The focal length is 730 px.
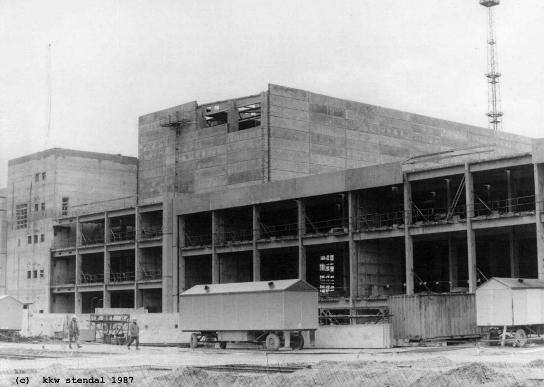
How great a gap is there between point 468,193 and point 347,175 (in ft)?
30.7

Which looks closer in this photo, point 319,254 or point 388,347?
point 388,347

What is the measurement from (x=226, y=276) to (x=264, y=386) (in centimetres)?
4547

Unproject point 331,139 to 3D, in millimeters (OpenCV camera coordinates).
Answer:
(5859, -5368, 72625)

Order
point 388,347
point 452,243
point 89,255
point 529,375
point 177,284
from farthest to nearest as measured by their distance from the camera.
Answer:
point 89,255
point 177,284
point 452,243
point 388,347
point 529,375

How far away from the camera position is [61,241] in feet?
261

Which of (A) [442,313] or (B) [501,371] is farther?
(A) [442,313]

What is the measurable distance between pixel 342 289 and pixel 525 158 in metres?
27.3

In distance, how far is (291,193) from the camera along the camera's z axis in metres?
56.6

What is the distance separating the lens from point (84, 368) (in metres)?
23.4

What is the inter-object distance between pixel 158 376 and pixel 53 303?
62.4 m

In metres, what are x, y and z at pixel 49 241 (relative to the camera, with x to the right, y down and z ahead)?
(-24.16, 5.19, 79.62)

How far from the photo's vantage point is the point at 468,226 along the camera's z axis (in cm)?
4681

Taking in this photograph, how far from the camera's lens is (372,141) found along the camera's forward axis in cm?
7581

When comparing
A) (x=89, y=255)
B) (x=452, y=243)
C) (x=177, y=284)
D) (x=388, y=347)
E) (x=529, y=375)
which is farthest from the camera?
(x=89, y=255)

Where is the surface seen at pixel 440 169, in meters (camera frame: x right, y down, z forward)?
(11.33, -1.58, 49.12)

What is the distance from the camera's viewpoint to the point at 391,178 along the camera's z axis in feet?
166

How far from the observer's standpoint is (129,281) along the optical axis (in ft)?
231

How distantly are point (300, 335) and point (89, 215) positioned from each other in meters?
45.4

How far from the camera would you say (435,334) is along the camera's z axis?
38.1 metres

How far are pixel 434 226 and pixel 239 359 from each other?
2338cm

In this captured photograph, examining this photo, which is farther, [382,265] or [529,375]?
[382,265]

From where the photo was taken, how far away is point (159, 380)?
1952 centimetres
